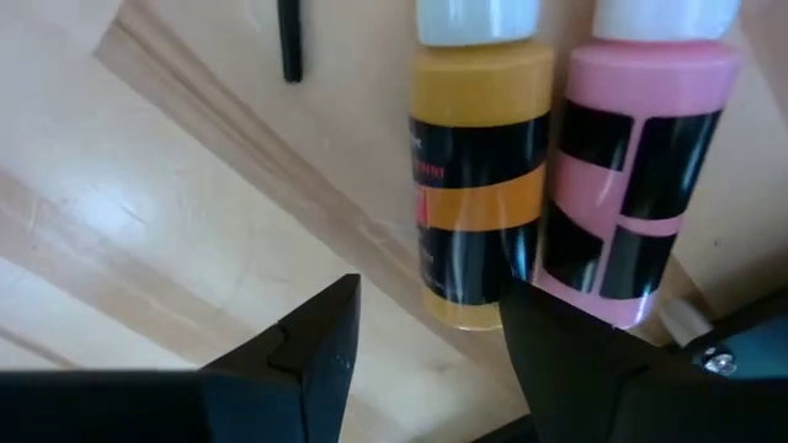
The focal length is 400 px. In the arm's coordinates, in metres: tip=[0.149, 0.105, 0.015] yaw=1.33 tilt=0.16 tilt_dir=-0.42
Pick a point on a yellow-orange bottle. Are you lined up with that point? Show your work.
Yellow-orange bottle: at (478, 185)
Going straight down, the gripper lands at: (432, 286)
Error right in the image ≈ 0.009 m
Error up in the image ≈ 0.032 m
Image right, in the arm's axes = (cos(yaw), sin(yaw)) = (cos(1.33), sin(1.33)) = (0.238, 0.971)
Image up, in the arm's axes = (-sin(yaw), cos(yaw)) = (-0.971, 0.238)
Move = error right × image right + error up × image up = 0.009 × (0.238, 0.971) + 0.032 × (-0.971, 0.238) = (-0.029, 0.016) m
Goal = tip + move = (0.149, 0.105) + (-0.029, 0.016) = (0.120, 0.121) m
Distance to move = √((-0.029)² + 0.016²) = 0.033 m
Lined up (within 0.02 m)? 0.033 ≥ 0.02, so no
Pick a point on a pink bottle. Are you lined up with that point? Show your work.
Pink bottle: at (640, 172)
Going straight down, the gripper lands at: (432, 286)
Error right in the image ≈ 0.045 m
Error up in the image ≈ 0.036 m
Image right, in the arm's axes = (cos(yaw), sin(yaw)) = (cos(1.33), sin(1.33)) = (0.238, 0.971)
Image up, in the arm's axes = (-sin(yaw), cos(yaw)) = (-0.971, 0.238)
Move = error right × image right + error up × image up = 0.045 × (0.238, 0.971) + 0.036 × (-0.971, 0.238) = (-0.024, 0.052) m
Goal = tip + move = (0.149, 0.105) + (-0.024, 0.052) = (0.125, 0.157) m
Distance to move = √((-0.024)² + 0.052²) = 0.057 m
Lined up (within 0.02 m)? 0.057 ≥ 0.02, so no
